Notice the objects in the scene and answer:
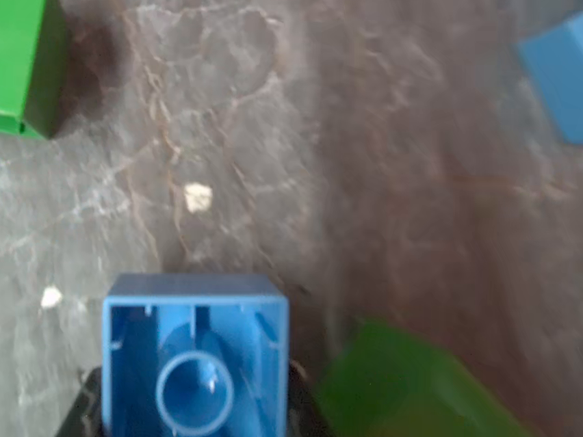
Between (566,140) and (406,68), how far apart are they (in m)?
0.053

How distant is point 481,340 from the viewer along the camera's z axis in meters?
0.149

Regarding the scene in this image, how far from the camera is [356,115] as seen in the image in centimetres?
13.6

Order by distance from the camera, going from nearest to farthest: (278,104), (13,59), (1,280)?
(13,59) < (1,280) < (278,104)

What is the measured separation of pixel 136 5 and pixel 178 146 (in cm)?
3.8

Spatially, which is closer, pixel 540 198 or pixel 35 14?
pixel 35 14

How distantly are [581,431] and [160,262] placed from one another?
123 mm

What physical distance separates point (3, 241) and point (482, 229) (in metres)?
0.130

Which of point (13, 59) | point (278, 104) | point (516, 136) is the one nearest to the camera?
point (13, 59)

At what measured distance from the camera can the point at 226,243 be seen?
0.123 m

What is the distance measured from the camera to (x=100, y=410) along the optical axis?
8.0cm

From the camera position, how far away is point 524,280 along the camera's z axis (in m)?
0.153

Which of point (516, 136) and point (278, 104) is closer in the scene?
point (278, 104)

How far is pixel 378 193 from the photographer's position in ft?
0.453

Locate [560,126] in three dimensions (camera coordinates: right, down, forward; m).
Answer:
(0.077, -0.027, 0.157)

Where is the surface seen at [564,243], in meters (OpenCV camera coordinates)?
(0.075, 0.004, 0.158)

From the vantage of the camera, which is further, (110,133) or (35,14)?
(110,133)

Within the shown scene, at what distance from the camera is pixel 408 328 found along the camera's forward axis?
0.141 m

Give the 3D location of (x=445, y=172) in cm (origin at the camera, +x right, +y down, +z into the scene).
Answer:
(4.2, -1.3, 14.5)

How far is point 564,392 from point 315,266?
7.7cm

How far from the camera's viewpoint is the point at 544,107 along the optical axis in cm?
15.6

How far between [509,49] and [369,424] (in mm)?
109

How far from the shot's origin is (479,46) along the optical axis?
0.490ft
